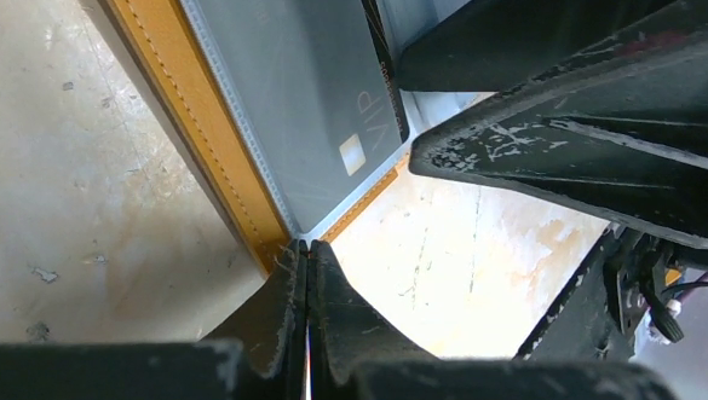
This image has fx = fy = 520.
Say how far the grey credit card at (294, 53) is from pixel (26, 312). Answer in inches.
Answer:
3.5 in
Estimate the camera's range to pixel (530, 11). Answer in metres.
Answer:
0.150 m
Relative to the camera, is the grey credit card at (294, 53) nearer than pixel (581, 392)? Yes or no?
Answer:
No
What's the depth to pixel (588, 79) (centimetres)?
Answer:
11.6 cm
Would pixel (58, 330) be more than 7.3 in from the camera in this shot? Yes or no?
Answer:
No
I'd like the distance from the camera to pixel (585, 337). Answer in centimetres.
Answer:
33.6 cm
